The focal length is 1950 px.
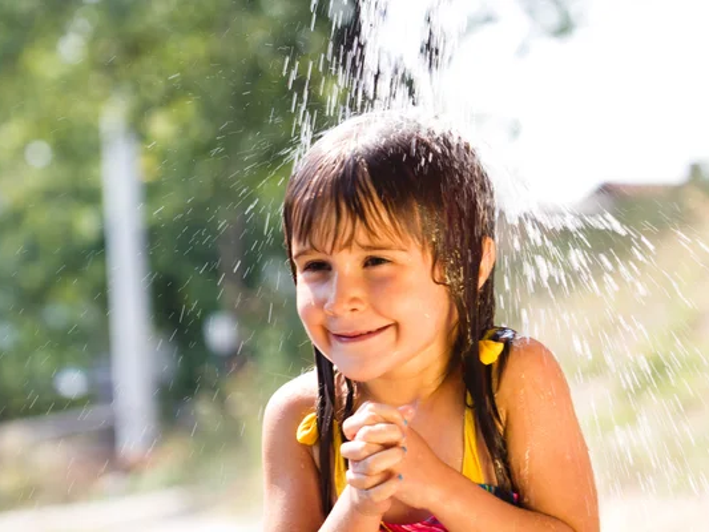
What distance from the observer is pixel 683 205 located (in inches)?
465

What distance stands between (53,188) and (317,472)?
69.8ft

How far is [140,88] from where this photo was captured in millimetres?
17616

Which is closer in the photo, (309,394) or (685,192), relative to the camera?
(309,394)

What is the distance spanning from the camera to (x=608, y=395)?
9.79 metres

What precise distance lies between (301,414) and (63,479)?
1777cm

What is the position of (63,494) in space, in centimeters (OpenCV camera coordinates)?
(-298, 233, 1996)

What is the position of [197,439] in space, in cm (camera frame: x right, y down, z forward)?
(-162, 179, 2015)

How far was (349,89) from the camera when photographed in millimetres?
5740

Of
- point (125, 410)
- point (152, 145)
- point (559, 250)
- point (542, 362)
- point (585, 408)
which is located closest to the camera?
point (542, 362)

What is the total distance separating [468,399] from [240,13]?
36.4 feet

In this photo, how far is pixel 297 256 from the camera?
3272 millimetres

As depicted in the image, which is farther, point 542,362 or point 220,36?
point 220,36

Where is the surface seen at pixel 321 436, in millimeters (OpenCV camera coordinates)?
(-60, 309, 3527)

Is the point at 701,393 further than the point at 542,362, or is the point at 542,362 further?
the point at 701,393

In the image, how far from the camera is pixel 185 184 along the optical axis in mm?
17925

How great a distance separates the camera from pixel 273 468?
358 centimetres

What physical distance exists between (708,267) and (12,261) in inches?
586

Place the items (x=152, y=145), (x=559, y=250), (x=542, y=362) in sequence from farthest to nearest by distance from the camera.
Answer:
(x=152, y=145), (x=559, y=250), (x=542, y=362)

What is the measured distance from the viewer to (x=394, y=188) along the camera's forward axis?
321cm

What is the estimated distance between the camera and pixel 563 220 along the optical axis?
604 cm

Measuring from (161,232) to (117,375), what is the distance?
2.26 meters

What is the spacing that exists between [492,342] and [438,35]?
2.51 meters
